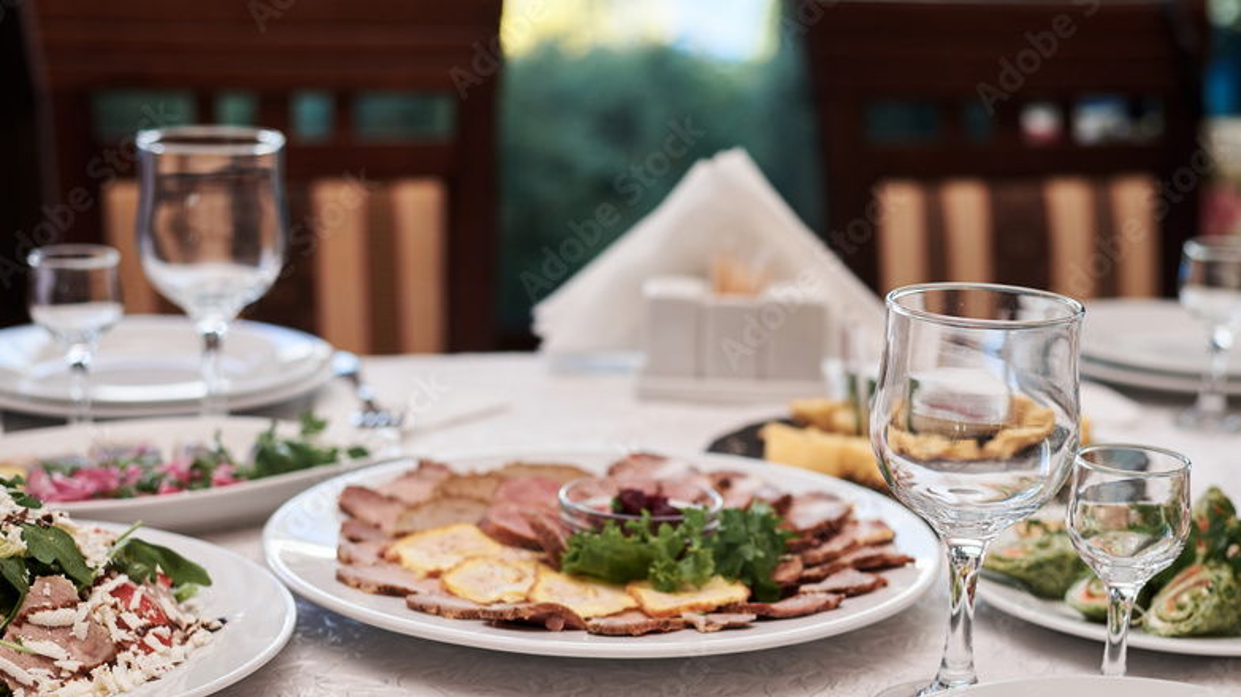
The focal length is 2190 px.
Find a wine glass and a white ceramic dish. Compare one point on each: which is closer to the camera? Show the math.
Wine glass: at (973, 426), depth ≈ 96.8 cm
White ceramic dish: at (320, 533), depth ≈ 119.9 cm
Compare the depths: 96.8 < 119.9
Answer: wine glass
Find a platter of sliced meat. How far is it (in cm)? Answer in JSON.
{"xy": [520, 542], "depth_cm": 118.3}
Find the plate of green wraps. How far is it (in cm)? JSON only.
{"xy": [1200, 591], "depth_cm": 112.5}
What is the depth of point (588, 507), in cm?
116.3
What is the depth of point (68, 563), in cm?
102.0
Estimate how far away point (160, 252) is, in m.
1.410
